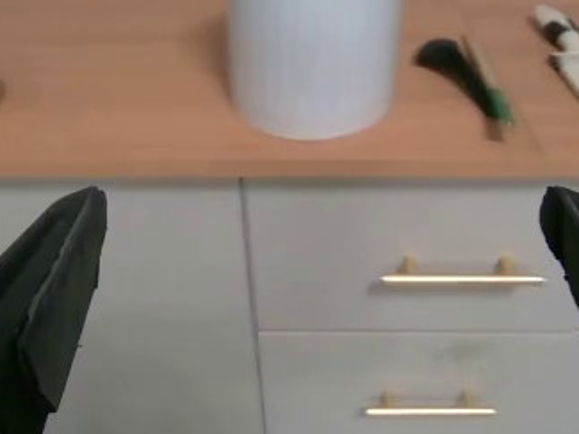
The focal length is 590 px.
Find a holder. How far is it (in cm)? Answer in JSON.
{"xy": [314, 13], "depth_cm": 41.0}
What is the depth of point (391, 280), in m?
0.552
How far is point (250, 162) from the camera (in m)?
0.461
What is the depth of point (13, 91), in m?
0.555
